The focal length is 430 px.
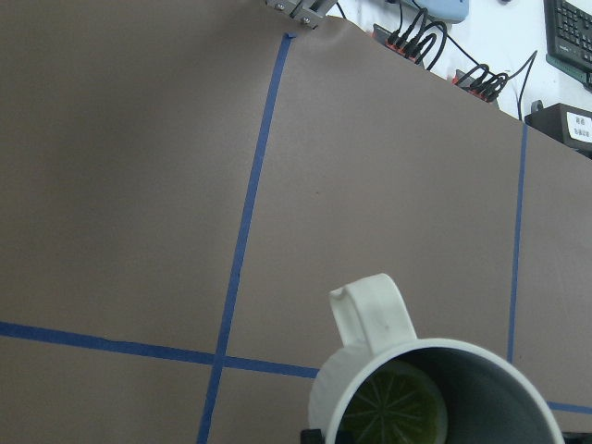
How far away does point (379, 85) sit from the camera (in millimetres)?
529

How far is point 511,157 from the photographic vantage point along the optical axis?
0.63 meters

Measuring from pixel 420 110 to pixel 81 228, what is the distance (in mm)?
419

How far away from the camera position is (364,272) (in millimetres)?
482

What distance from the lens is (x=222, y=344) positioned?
0.40 metres

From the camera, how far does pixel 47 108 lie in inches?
14.16

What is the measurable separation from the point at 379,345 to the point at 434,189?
42.2 cm

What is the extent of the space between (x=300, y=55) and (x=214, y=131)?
0.467ft

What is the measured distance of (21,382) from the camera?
0.33m

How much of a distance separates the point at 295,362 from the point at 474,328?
0.834 feet

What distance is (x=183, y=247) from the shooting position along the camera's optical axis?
39.5cm

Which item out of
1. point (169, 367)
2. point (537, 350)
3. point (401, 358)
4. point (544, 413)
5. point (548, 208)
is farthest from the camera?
point (548, 208)

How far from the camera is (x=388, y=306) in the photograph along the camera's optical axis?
0.540 ft

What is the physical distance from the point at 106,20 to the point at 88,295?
0.25 m

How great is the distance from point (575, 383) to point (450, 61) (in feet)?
1.78

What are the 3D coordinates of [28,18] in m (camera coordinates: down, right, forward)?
(-0.175, -0.228, 0.362)

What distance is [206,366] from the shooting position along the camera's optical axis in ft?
1.28

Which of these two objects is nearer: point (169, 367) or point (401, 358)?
point (401, 358)

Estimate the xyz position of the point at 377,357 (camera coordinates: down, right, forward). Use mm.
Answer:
(49, 30, 159)

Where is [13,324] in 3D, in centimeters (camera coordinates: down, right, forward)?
(7.6, -21.7, 32.8)

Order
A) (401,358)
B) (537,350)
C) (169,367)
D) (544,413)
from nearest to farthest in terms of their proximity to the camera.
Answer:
(544,413) < (401,358) < (169,367) < (537,350)

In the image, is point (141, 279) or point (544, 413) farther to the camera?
point (141, 279)

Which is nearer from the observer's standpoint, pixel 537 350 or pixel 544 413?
pixel 544 413
